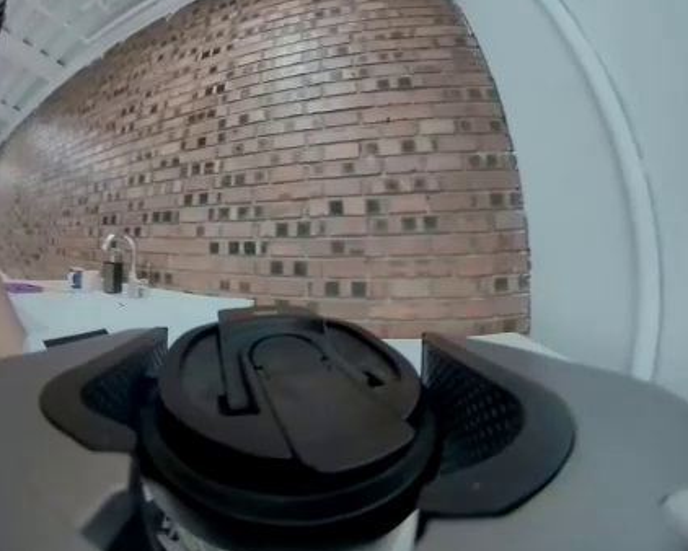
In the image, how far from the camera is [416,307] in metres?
0.716

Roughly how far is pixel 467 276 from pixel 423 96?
1.848ft

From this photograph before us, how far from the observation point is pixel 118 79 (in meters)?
0.774

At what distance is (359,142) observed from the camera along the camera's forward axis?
691 mm

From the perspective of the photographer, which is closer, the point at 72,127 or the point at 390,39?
the point at 390,39

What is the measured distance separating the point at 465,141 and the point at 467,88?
0.197 m

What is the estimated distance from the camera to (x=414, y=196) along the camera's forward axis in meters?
0.691

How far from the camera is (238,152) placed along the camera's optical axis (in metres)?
0.730

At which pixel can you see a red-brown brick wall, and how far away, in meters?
(299, 129), 0.703 meters

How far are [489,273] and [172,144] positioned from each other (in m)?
1.233

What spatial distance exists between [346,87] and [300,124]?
20.6 cm

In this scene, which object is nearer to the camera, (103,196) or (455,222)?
(455,222)

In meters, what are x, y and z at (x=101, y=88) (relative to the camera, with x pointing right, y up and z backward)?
(-1.505, 1.115, -0.794)

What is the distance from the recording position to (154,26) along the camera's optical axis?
72.7 cm

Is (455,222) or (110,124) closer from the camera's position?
(455,222)

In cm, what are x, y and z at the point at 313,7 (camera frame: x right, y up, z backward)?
(-6.7, 109.3, -65.0)

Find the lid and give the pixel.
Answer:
[292, 375]

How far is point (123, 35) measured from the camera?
73.8 cm

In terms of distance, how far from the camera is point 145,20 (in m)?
0.706
